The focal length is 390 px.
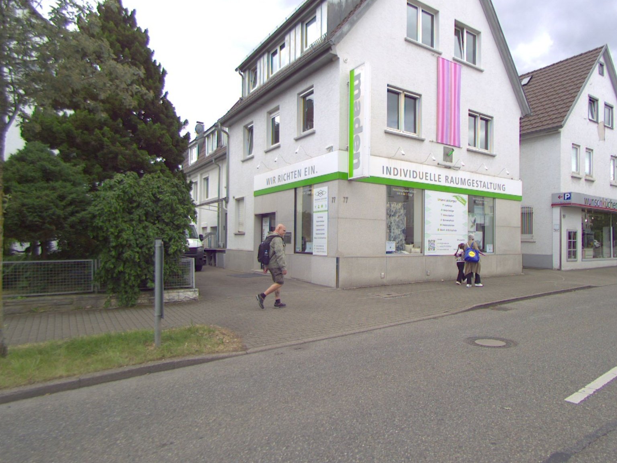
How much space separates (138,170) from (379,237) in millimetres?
7187

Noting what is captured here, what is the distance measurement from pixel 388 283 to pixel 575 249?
13478 millimetres

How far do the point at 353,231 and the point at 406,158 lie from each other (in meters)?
3.24

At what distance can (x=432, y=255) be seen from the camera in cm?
1353

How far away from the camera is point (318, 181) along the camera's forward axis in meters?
12.2

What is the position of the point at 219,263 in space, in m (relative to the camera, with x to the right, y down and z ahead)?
(-4.36, 1.52, 19.69)

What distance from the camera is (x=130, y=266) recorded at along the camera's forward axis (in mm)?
8528

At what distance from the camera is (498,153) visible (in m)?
15.9

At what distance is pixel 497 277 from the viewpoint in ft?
45.6

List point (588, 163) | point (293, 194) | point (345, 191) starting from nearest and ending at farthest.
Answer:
point (345, 191) < point (293, 194) < point (588, 163)

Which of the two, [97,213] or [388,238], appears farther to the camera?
[388,238]

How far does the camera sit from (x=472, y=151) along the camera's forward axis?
1493cm

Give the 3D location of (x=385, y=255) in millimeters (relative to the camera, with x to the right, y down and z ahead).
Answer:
(2452, 728, 12383)

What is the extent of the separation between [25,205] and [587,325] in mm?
10361

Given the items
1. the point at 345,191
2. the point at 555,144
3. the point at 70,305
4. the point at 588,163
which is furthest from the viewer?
the point at 588,163

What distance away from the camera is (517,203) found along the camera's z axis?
54.3 feet

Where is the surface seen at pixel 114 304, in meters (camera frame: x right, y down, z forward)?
(-4.00, 1.46, 8.31)

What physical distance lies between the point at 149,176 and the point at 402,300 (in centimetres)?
696

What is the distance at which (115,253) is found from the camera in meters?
8.44

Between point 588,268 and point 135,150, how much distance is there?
19312 millimetres

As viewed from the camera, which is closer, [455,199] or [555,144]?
[455,199]

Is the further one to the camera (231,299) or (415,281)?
(415,281)

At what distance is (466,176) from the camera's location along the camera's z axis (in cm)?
1457
